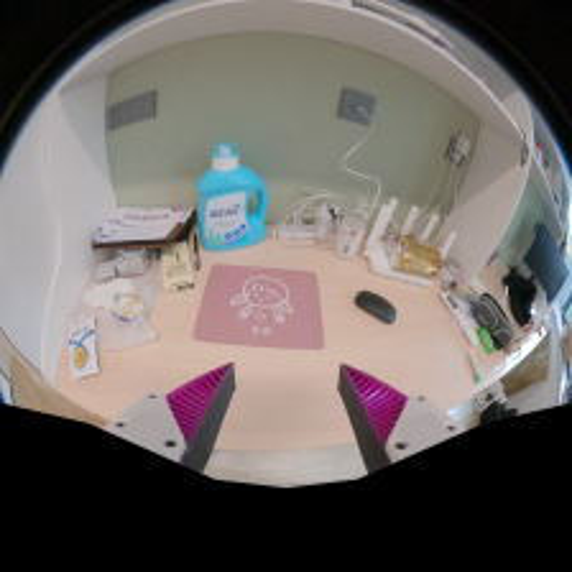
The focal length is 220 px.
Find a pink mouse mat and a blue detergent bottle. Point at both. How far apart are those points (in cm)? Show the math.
Pink mouse mat: at (256, 305), depth ≈ 47.6 cm
Blue detergent bottle: at (231, 195), depth ≈ 46.4 cm
Gap across the image ≈ 25.2 cm
Depth gap = 47.6 - 46.4 = 1.2 cm
Straight-line distance = √(gap across the image² + depth gap²) = √(25.2² + 1.2²) = 25.2 cm
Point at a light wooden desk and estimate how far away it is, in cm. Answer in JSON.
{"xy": [294, 366], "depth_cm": 39.5}
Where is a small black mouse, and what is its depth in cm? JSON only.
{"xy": [376, 305], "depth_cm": 48.5}
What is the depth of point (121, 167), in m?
0.452
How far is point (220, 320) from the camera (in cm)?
43.9
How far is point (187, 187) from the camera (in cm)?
55.6
